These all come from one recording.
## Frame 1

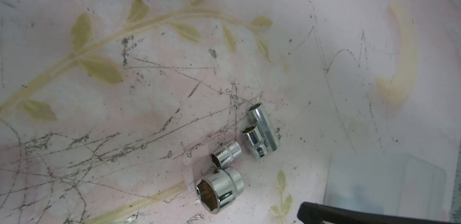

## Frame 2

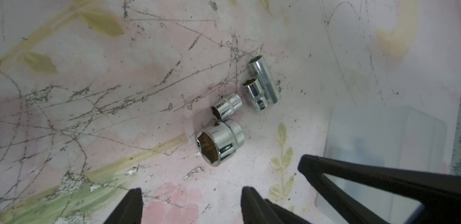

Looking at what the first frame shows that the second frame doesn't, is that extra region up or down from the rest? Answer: up
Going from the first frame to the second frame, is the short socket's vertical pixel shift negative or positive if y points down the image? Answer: negative
